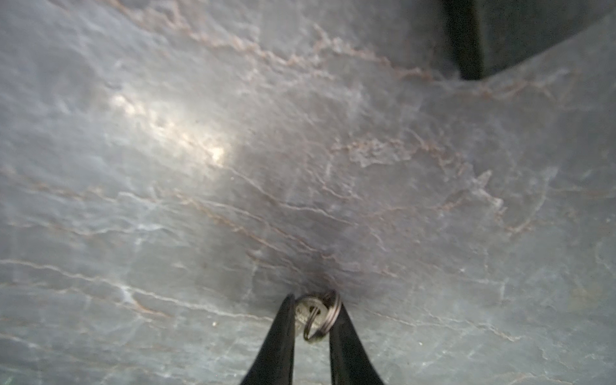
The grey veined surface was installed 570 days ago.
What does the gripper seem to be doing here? Grasping a small metal object
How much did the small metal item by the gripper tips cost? Can't tell from the photo.
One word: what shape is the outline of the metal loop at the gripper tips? Round
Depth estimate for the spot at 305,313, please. approx. 9.8 centimeters
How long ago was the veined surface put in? 570 days ago
